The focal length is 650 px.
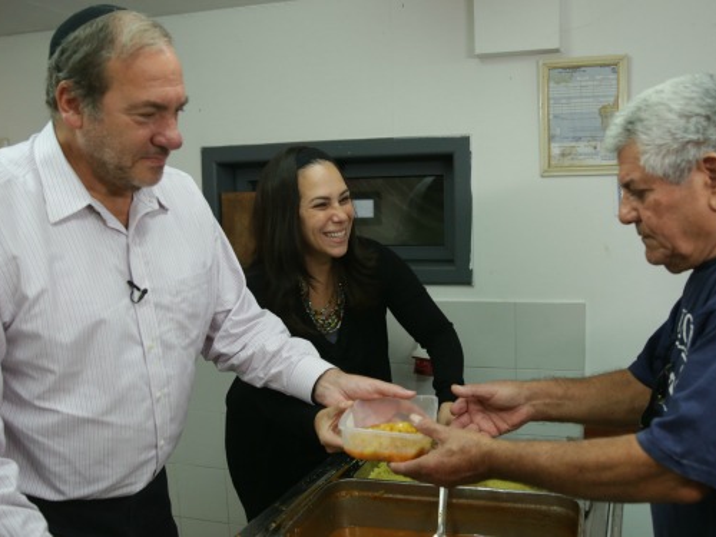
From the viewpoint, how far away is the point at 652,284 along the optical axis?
228cm

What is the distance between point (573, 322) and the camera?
237cm

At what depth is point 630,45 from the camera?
220 cm

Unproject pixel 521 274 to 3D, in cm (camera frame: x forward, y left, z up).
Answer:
(243, -63, -2)

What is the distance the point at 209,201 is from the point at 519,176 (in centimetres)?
131

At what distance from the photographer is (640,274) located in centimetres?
228

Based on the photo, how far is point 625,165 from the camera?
1.13 m

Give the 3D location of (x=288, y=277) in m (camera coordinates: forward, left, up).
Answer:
(2.02, 0.21, -0.03)

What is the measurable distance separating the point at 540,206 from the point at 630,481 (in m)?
1.51

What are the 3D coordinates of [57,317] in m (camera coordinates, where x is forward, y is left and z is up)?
(1.26, 0.54, -0.09)

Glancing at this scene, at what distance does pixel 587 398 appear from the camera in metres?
1.54

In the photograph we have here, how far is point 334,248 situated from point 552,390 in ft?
2.57

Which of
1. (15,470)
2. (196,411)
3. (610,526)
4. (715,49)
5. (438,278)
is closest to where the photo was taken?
(15,470)

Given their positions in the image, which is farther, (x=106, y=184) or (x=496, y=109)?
(x=496, y=109)

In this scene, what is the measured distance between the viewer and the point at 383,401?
1.55 metres

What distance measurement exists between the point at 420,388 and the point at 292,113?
4.04 ft

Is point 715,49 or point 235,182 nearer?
point 715,49

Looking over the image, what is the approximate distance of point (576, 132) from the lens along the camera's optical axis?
229 centimetres

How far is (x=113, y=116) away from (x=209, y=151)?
1602 mm

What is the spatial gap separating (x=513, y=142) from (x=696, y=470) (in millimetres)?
1653

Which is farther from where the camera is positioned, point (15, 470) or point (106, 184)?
point (106, 184)

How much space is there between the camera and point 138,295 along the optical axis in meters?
1.37

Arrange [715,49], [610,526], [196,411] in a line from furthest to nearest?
[196,411] > [715,49] > [610,526]
